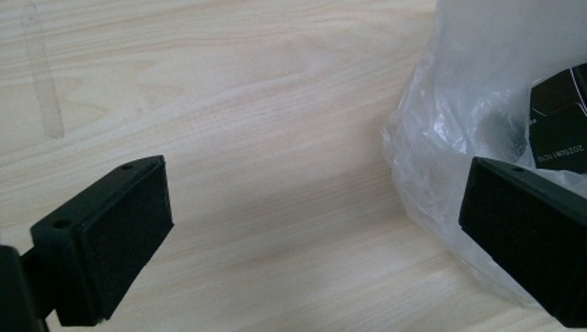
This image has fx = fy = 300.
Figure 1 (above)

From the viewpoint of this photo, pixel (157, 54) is 17.4 centimeters away.
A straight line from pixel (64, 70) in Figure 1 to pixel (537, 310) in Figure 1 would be 29.4 centimeters long.
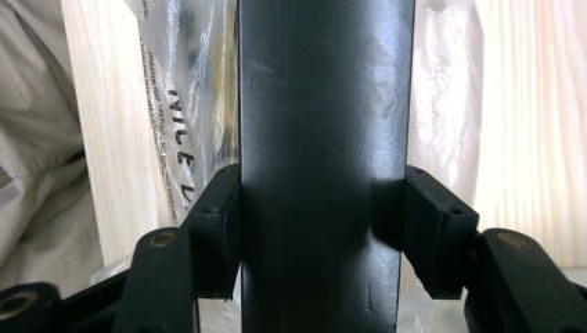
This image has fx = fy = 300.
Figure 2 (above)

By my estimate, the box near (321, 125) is 8.7 centimeters from the camera.
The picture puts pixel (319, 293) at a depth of 9.1 centimeters.
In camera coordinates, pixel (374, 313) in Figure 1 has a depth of 15.5 centimeters.
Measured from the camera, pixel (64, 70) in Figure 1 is 16.7 centimeters away.
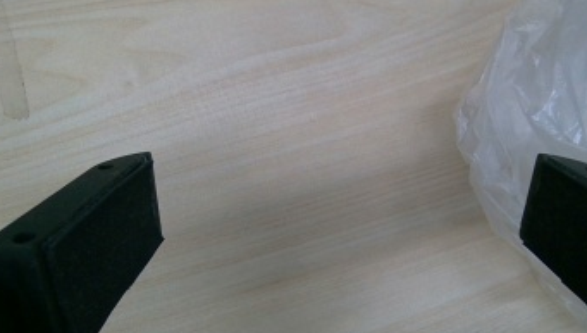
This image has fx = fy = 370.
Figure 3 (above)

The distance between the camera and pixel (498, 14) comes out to 17.8 centimeters.
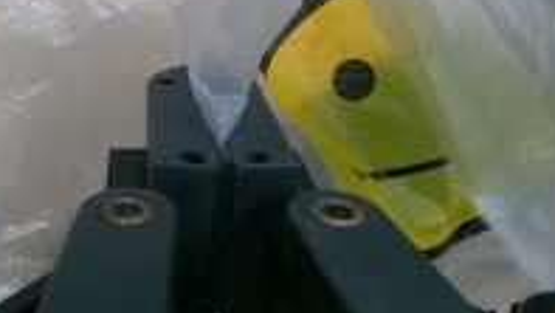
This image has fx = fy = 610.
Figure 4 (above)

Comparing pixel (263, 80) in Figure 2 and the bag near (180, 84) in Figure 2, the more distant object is the bag near (180, 84) in Figure 2.
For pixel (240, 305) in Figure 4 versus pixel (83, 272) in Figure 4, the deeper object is pixel (240, 305) in Figure 4.
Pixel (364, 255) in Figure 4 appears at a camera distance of 7.2 centimeters.
